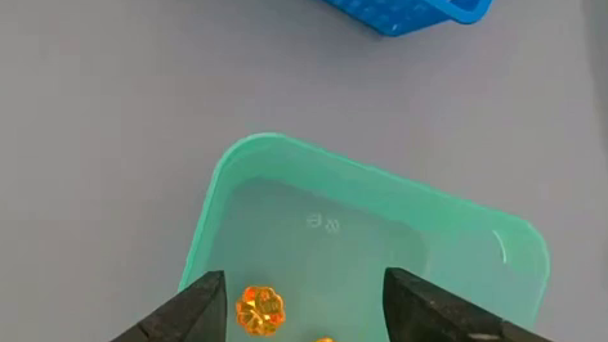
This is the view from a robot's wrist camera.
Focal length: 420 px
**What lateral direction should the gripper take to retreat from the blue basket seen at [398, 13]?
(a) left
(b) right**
a

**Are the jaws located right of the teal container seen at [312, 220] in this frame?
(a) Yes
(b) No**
b

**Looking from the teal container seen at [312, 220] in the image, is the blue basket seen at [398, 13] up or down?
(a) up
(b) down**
a

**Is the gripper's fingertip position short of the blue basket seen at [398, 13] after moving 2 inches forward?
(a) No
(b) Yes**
b

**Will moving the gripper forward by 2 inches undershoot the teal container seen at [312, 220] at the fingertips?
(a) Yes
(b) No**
a

